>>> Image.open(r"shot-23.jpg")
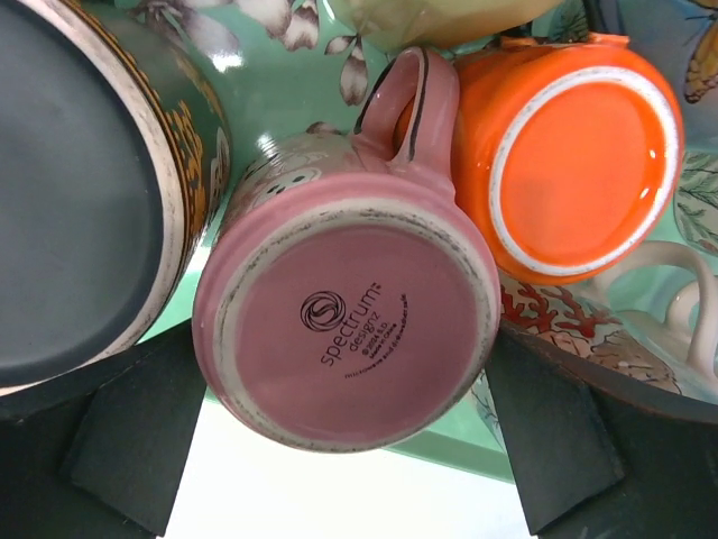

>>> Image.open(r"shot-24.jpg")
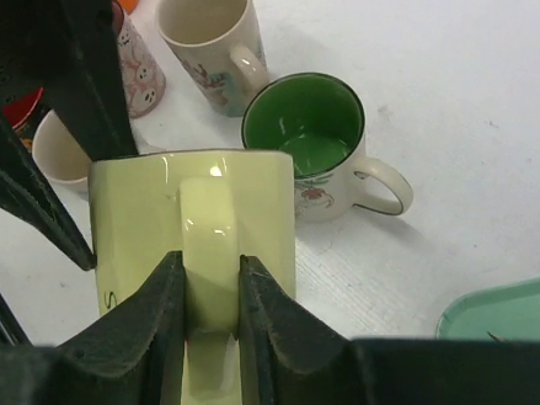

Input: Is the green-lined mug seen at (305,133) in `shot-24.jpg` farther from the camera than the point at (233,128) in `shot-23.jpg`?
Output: Yes
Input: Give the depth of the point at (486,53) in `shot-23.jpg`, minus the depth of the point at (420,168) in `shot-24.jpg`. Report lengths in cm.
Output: -32 cm
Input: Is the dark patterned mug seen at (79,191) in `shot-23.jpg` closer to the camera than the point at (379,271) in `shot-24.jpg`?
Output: Yes
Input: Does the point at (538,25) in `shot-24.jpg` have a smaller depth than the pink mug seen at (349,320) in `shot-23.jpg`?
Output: No
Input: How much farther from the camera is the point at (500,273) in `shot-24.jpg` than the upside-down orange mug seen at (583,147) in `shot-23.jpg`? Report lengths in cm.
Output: 30 cm
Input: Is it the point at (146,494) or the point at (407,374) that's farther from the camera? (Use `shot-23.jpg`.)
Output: The point at (407,374)
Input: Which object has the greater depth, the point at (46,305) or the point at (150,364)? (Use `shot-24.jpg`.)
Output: The point at (46,305)
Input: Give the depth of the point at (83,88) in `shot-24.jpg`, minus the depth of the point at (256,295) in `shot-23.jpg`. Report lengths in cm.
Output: 6 cm
